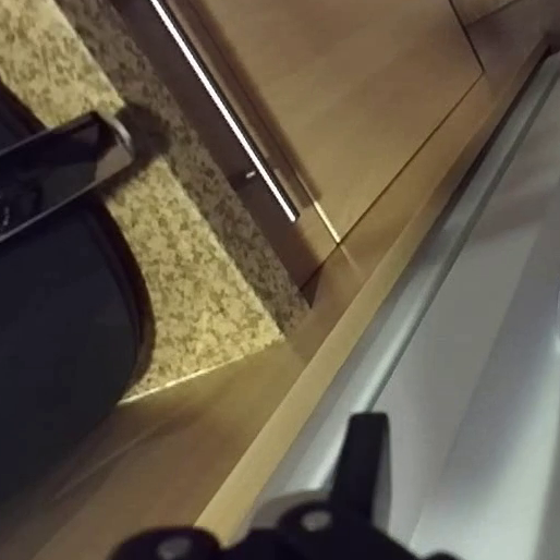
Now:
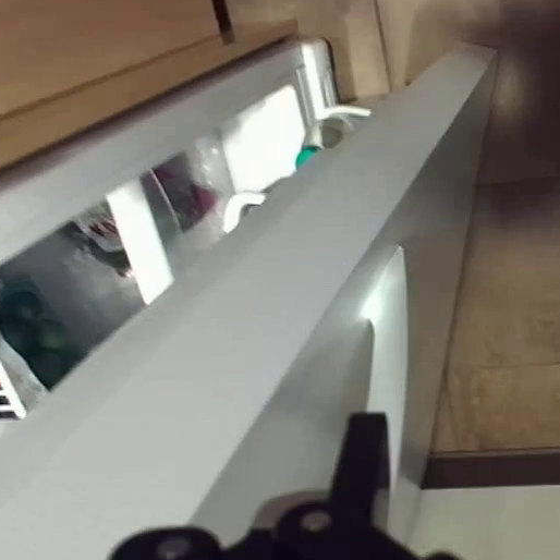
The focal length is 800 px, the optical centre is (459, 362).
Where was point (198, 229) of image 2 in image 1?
hidden
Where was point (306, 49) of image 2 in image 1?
out of view
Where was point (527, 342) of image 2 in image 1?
out of view
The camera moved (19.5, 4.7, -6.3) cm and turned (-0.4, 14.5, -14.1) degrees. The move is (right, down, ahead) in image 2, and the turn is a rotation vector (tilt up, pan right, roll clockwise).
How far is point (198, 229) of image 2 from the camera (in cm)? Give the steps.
Match in image 1: hidden, so can't triangulate
Depth by eye ≈ 115.0 cm
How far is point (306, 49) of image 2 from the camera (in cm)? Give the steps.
Match in image 1: out of view, so can't triangulate
Depth by eye ≈ 117.1 cm
